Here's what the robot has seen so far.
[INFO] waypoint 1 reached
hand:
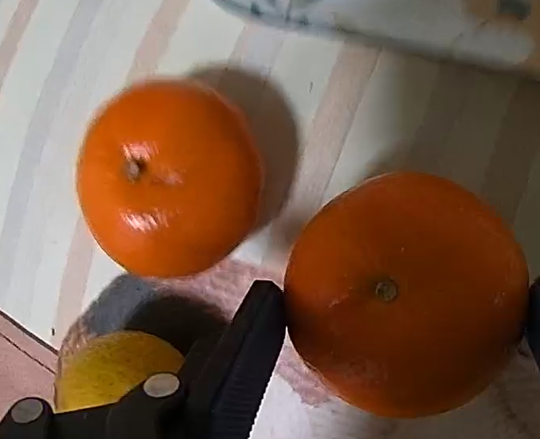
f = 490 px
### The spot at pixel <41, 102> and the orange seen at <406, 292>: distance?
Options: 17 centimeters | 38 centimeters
17 centimeters

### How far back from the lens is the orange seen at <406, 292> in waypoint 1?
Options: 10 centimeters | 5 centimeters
10 centimeters

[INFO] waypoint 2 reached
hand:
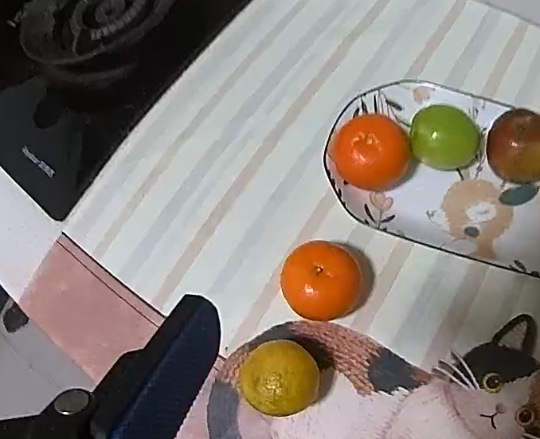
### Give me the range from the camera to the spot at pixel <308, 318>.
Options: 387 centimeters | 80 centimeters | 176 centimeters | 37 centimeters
37 centimeters

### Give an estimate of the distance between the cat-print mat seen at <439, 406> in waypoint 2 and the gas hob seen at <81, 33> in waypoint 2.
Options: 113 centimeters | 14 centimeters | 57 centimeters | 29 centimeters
57 centimeters

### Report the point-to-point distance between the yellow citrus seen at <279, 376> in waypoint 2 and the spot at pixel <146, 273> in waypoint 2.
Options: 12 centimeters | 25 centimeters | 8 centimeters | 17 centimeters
17 centimeters

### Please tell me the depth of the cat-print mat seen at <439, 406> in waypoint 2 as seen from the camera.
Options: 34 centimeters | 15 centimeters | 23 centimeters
34 centimeters

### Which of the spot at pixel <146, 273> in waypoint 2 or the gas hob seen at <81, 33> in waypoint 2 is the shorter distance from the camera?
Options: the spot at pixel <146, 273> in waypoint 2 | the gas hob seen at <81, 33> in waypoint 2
the spot at pixel <146, 273> in waypoint 2

